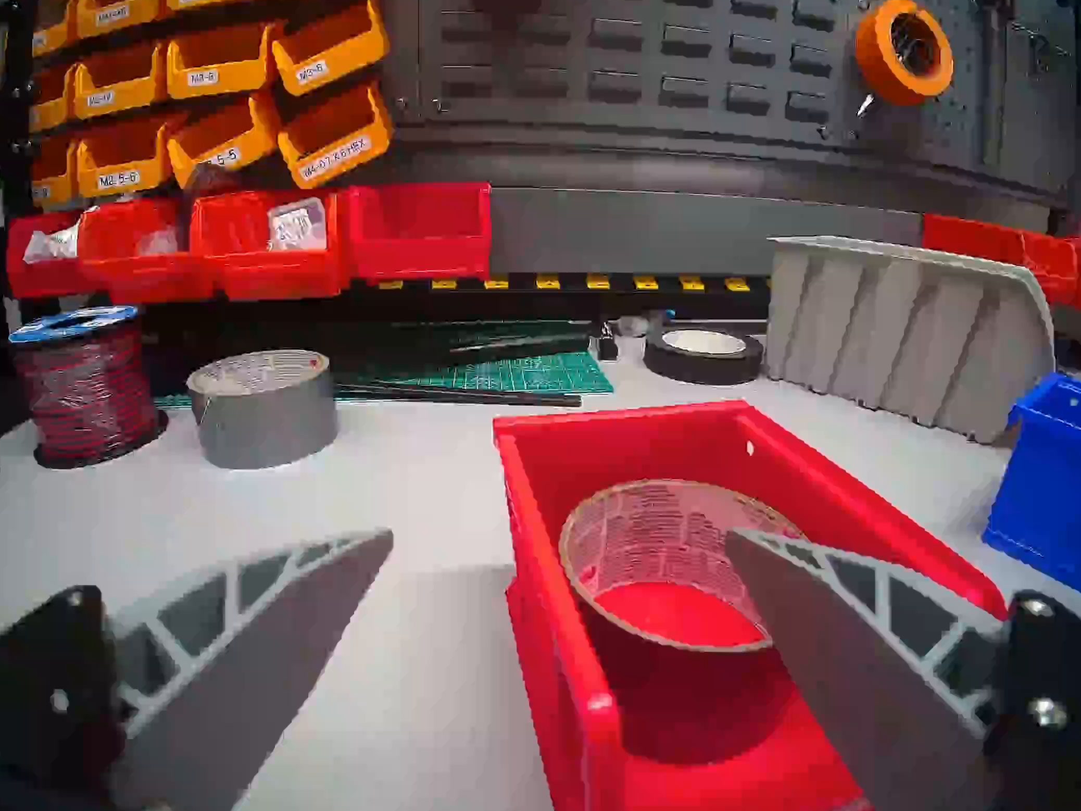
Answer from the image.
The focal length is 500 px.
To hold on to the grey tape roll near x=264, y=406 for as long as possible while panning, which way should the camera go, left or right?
Left.
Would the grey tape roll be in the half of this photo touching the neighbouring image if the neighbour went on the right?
No.
